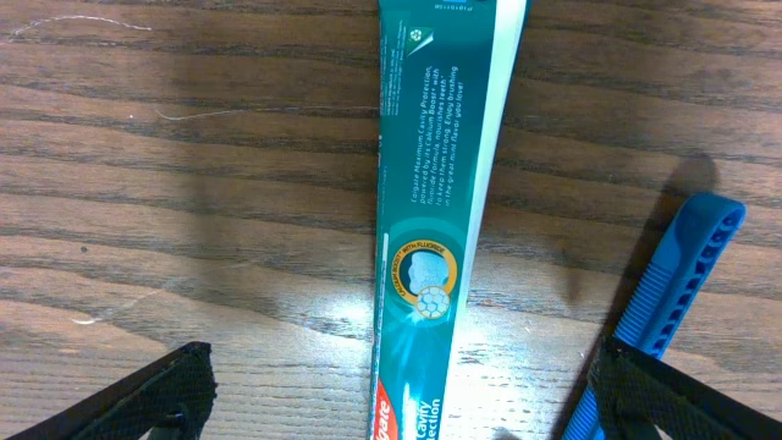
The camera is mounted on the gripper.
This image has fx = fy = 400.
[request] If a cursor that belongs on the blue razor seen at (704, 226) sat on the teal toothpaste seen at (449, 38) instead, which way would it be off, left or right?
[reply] Left
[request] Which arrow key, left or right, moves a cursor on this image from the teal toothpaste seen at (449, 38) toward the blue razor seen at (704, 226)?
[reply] Right
